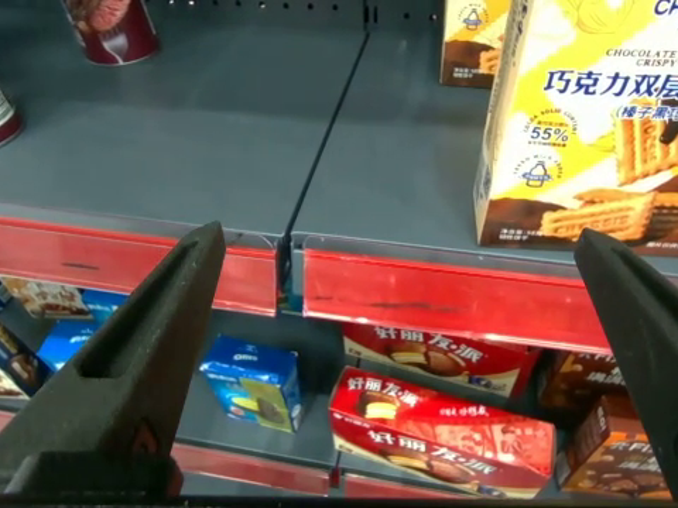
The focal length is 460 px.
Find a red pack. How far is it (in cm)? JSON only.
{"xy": [475, 446], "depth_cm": 49.1}
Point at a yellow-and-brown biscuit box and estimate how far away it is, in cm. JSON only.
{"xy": [660, 92], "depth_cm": 18.2}
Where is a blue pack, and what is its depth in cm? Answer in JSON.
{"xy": [69, 333], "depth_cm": 54.9}
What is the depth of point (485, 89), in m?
0.37
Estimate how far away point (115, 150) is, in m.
0.32
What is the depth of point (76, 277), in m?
0.29
